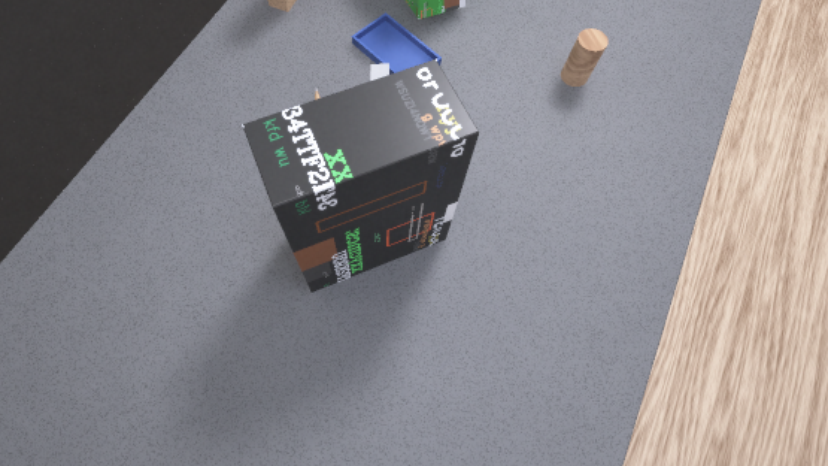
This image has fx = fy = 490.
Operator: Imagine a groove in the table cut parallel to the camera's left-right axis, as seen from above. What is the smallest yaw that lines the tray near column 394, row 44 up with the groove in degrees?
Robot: 46°
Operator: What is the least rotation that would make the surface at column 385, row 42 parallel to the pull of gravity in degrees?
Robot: 90°
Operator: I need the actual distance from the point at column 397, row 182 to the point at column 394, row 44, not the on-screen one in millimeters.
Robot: 293 mm
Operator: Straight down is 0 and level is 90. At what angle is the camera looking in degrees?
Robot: 23°
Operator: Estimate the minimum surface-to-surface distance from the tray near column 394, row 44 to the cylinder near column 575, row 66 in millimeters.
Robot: 129 mm
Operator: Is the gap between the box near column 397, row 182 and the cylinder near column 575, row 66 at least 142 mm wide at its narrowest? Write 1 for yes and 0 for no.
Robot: 1
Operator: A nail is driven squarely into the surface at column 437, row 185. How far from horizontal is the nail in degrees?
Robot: 0°
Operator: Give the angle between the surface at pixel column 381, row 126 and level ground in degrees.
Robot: 0°
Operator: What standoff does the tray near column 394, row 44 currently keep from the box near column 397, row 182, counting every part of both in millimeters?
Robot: 115 mm
